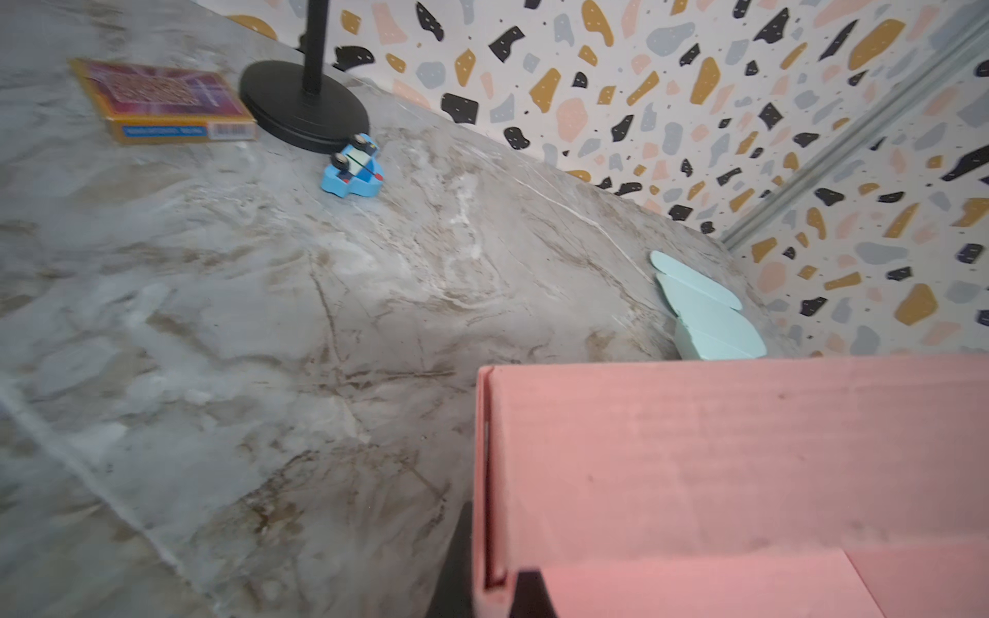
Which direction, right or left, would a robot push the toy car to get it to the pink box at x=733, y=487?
right

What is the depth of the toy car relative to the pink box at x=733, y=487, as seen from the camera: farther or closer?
farther

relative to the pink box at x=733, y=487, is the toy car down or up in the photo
up

